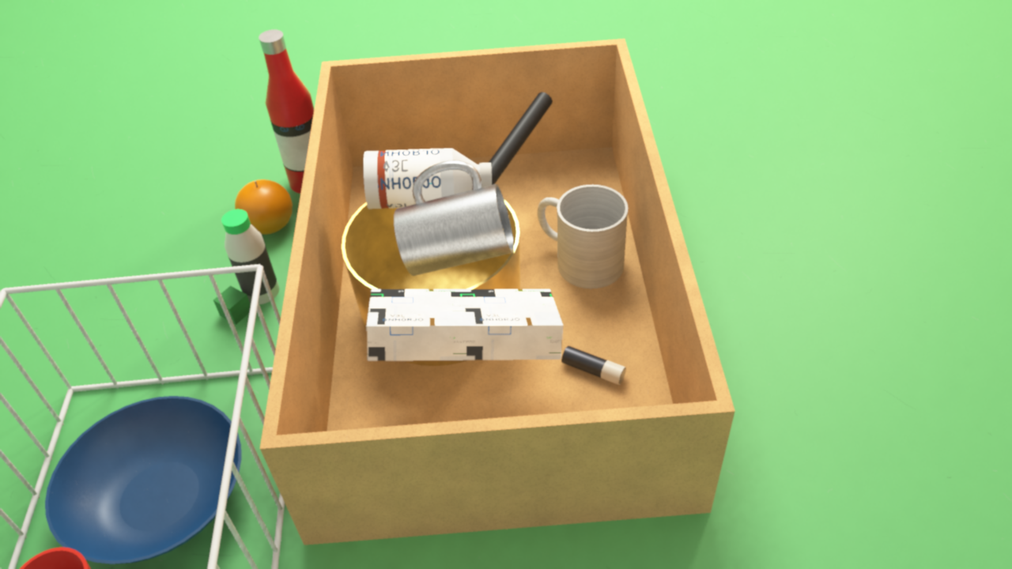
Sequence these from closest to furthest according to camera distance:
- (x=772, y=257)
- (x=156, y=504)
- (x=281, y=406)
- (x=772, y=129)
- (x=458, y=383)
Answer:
(x=281, y=406) → (x=156, y=504) → (x=458, y=383) → (x=772, y=257) → (x=772, y=129)

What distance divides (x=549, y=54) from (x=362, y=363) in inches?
18.67

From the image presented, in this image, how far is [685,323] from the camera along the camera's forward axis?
84.5 cm

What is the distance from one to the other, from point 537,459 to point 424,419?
21.2cm

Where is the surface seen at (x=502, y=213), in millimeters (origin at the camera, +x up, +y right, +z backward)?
(79, -4, -971)

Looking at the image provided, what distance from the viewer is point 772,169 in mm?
1209

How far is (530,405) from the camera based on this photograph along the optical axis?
3.111ft

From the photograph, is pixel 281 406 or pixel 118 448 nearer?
pixel 281 406

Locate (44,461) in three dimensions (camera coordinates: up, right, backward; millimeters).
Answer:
(-188, -492, -925)

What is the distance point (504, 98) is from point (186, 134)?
0.513 metres

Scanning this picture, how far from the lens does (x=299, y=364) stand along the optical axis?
83.7 cm

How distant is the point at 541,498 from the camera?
0.813 m

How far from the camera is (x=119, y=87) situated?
1.439 metres

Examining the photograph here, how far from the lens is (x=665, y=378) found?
0.964 metres

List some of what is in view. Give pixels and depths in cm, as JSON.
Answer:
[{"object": "mug", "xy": [452, 224], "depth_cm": 90.7}, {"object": "bottle", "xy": [247, 253], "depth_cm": 101.8}]

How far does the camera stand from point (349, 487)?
77.9 centimetres

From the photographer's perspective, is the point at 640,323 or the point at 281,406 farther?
the point at 640,323

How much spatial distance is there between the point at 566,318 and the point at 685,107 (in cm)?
46.9
